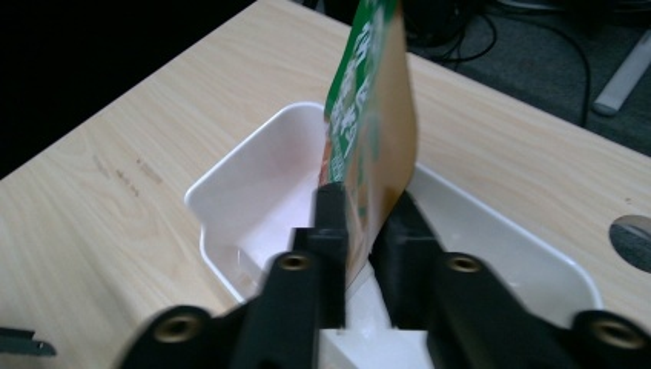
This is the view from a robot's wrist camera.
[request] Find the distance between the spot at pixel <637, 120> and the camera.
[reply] About 107.1 cm from the camera.
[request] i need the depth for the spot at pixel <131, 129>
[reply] Approximately 40.3 cm.
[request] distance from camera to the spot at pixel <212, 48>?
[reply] 46.4 cm, roughly.
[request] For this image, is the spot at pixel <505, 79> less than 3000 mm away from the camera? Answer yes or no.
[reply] yes
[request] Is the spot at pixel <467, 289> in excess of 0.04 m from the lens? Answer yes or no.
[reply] yes
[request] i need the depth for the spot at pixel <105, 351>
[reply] Approximately 27.7 cm.
